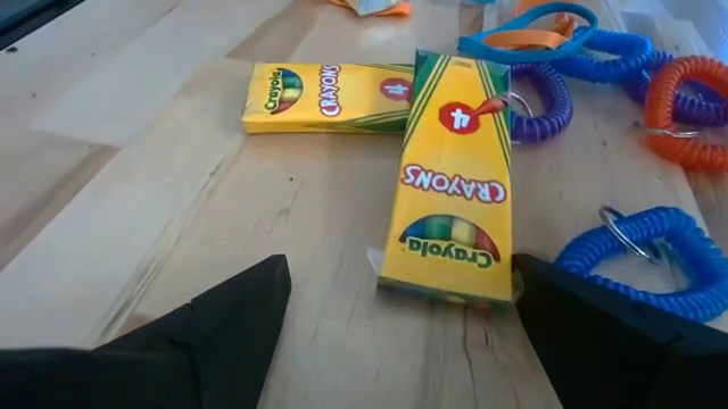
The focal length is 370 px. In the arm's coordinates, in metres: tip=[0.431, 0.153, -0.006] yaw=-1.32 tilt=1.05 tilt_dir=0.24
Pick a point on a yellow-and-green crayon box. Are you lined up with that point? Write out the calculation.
Yellow-and-green crayon box: at (452, 181)
Spot straight below the gripper: (407, 265)
Error right in the picture: about 0.013 m
Error up in the picture: about 0.023 m
Picture right, in the arm's axes = (cos(yaw), sin(yaw)) = (cos(-1.32), sin(-1.32)) = (0.248, -0.969)
Picture up, in the arm's axes = (-sin(yaw), cos(yaw)) = (0.969, 0.248)
Move = error right * picture right + error up * picture up = 0.013 * (0.248, -0.969) + 0.023 * (0.969, 0.248) = (0.026, -0.007) m
Goal = tip + move = (0.431, 0.153) + (0.026, -0.007) = (0.457, 0.146) m
Distance to move = sqrt(0.026^2 + (-0.007)^2) = 0.027 m
Lined up (within 0.02 m)? 0.027 >= 0.02, so no
